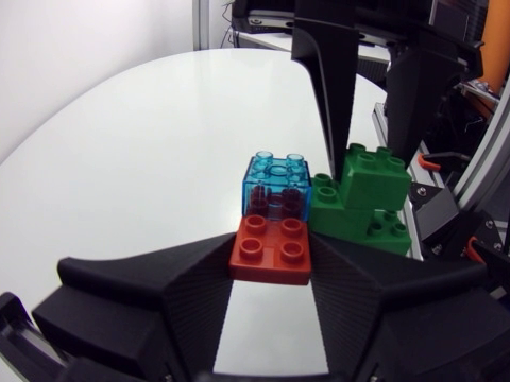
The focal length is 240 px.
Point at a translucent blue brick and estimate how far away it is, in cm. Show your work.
Position in the image: (277, 192)
Endpoints: (242, 184), (310, 187)
Apparent span = √((310 - 242)² + (187 - 184)²) = 68 px
True span ≈ 3.1 cm
Depth = focal length × true span / apparent span = 240 × 3.1 / 68 = 10.9 cm
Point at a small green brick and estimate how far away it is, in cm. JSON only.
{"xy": [377, 179], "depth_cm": 10.0}
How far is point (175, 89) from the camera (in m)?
0.580
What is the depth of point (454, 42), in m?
0.094
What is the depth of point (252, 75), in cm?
66.7
